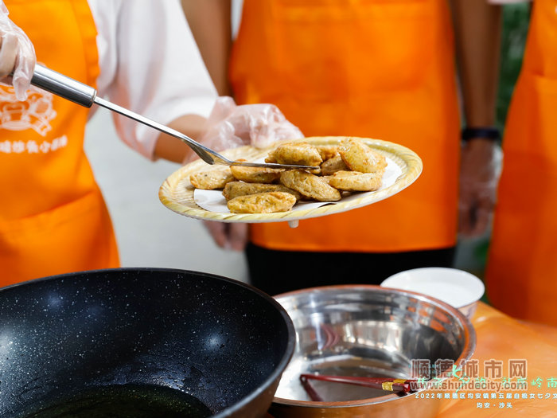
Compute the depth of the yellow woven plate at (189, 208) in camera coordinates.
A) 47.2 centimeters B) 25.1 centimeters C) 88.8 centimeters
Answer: C
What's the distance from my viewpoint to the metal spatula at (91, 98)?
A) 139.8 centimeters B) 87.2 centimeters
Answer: B
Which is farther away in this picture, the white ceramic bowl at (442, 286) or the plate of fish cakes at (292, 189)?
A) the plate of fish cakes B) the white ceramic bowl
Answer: B
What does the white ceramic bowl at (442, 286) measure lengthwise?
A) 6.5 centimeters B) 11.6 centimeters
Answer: B
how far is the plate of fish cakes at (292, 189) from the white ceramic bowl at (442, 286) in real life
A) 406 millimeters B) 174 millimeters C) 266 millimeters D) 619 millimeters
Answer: C
